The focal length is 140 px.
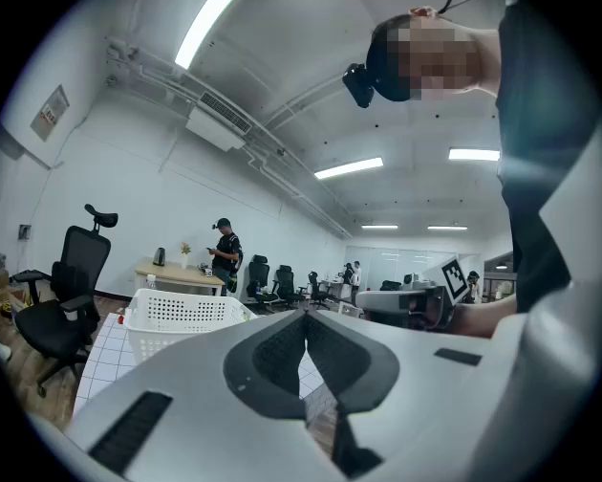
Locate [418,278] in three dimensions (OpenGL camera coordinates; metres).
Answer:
(0.209, -0.067, -0.212)

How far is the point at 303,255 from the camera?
438.7 centimetres

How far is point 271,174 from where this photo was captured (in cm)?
279.4

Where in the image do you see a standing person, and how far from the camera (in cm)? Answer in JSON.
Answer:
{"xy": [226, 252], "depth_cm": 205.9}

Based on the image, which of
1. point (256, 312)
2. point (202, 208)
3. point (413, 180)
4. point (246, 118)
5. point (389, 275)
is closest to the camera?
point (246, 118)

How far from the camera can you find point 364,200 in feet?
15.412

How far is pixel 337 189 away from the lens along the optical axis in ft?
14.576

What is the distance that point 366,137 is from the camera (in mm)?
2316

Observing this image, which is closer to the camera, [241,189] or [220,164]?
[220,164]

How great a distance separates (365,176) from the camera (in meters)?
3.491

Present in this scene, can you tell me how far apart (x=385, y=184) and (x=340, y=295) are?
383.4 cm

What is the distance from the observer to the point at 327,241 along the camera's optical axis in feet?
18.127

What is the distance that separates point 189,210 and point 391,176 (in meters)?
4.480

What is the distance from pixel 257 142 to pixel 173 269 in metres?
2.490

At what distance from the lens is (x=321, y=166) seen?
11.537ft

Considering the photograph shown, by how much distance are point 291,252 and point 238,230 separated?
1670mm

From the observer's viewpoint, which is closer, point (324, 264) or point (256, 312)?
point (256, 312)

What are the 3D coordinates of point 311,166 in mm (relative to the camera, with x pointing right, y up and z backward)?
(291, 1965, -3575)
